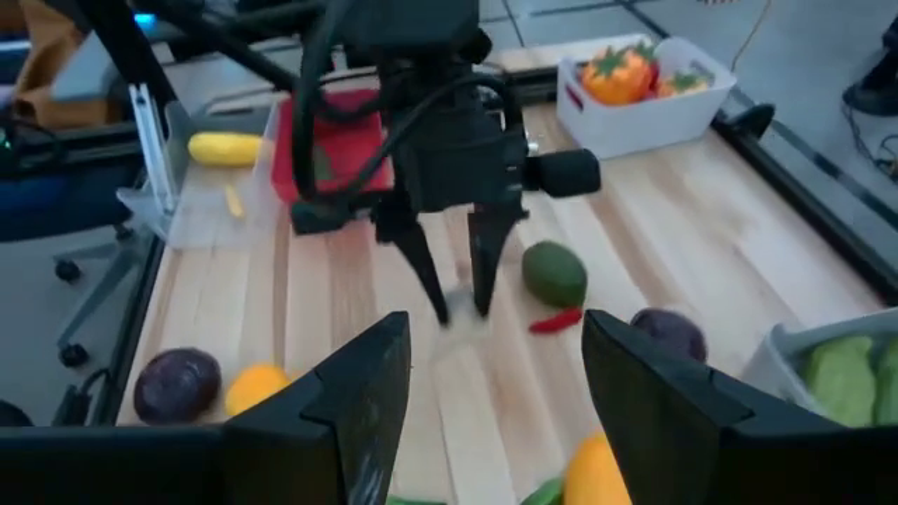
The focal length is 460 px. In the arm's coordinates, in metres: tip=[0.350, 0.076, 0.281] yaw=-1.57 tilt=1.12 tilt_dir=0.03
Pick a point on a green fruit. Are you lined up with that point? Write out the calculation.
Green fruit: at (552, 272)
Going straight down, the gripper lands: below the image
Gap right in the image: about 0.065 m
Gap up in the image: about 0.222 m
Image right, in the arm's axes = (cos(yaw), sin(yaw)) = (cos(-1.57), sin(-1.57)) = (0.001, -1.000)
Image up, in the arm's axes = (-sin(yaw), cos(yaw)) = (1.000, 0.001)
Move = gap right * image right + gap up * image up = 0.065 * (0.001, -1.000) + 0.222 * (1.000, 0.001) = (0.222, -0.065) m
Target = tip + move = (0.350, 0.076) + (0.222, -0.065) = (0.572, 0.011) m
Distance to move = sqrt(0.222^2 + (-0.065)^2) = 0.231 m
Lined up (within 0.02 m)? 0.231 >= 0.02, so no
